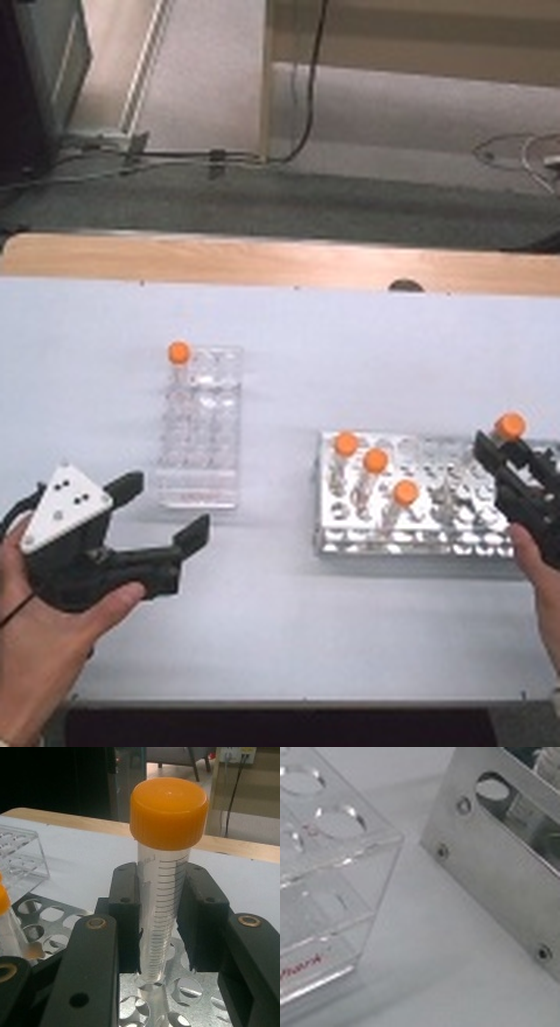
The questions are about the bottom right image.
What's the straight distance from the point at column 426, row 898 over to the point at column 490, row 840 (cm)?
4.1
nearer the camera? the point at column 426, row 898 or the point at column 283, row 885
point at column 283, row 885
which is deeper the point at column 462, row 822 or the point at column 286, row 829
point at column 462, row 822
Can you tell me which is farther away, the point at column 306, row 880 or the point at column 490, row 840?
point at column 490, row 840
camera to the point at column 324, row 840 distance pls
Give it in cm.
16.8
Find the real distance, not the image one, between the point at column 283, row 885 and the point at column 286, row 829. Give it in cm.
2.4
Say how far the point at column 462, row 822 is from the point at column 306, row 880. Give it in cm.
12.3
